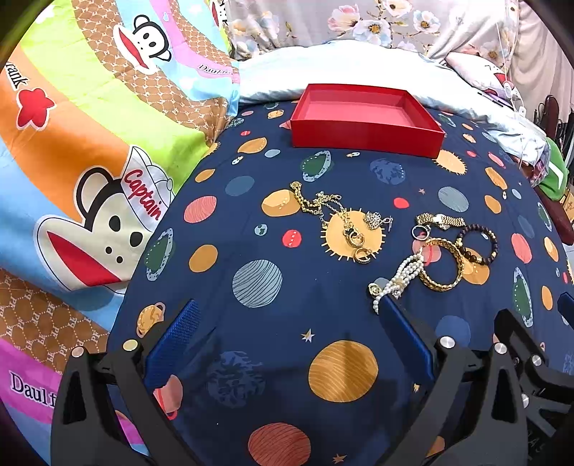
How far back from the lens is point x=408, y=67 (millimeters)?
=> Roughly 677 millimeters
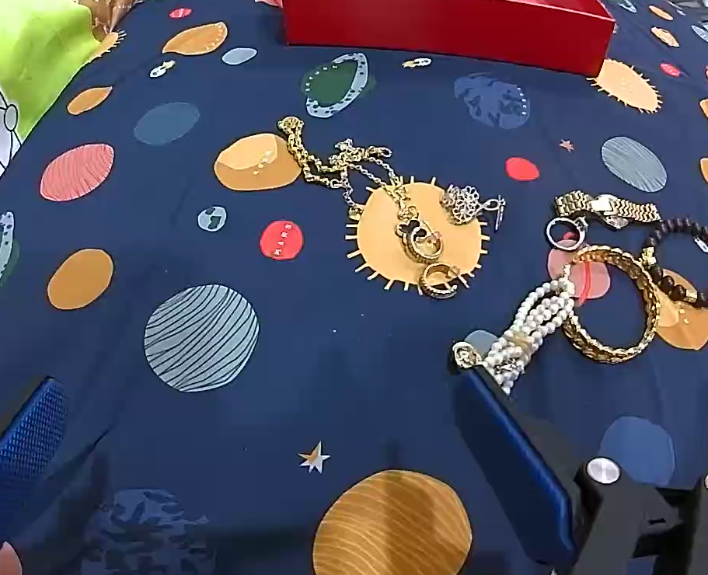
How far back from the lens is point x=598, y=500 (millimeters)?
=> Roughly 71 millimeters
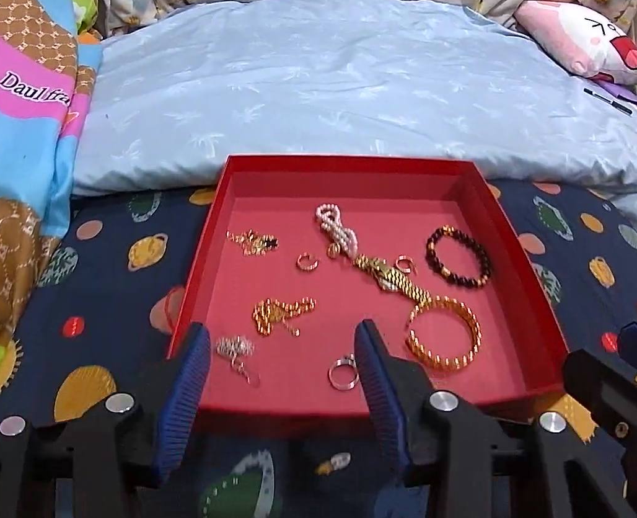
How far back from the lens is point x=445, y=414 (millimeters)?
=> Roughly 75 millimeters
